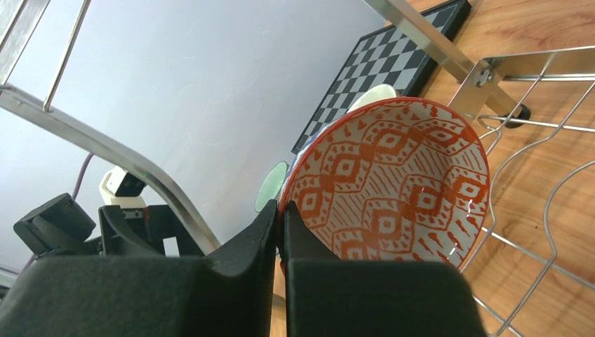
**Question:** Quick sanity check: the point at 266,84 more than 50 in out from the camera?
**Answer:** No

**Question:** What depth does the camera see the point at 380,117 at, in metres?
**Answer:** 0.156 m

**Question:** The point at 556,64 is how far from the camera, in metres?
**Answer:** 0.201 m

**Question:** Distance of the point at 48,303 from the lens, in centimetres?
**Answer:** 3.1 cm

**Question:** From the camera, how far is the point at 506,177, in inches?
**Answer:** 10.1 in

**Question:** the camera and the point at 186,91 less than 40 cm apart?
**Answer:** No

